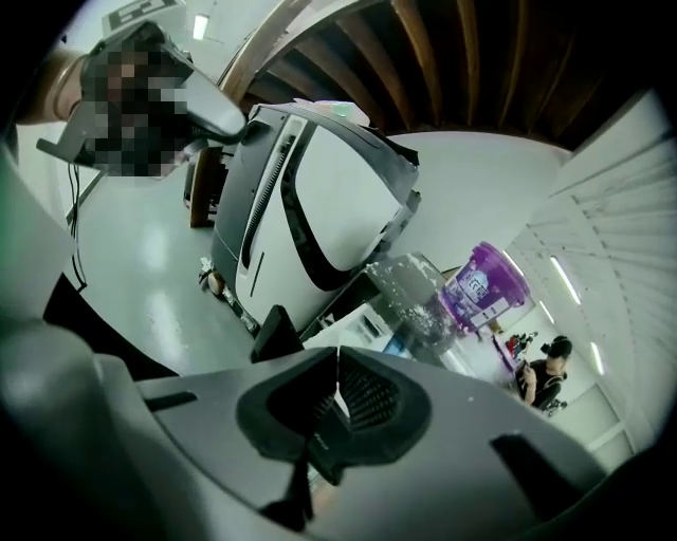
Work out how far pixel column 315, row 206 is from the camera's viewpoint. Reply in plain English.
About 41.8 centimeters.
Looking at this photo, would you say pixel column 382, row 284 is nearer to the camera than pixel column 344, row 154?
Yes
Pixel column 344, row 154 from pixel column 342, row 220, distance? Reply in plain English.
That's roughly 16.8 centimeters.
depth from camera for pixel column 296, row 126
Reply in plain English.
The depth is 35.0 centimeters.
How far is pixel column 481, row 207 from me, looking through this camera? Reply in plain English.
Roughly 103.4 centimeters.
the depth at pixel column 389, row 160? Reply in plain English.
Close to 35.6 centimeters.
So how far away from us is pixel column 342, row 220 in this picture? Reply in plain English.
42.2 centimeters.
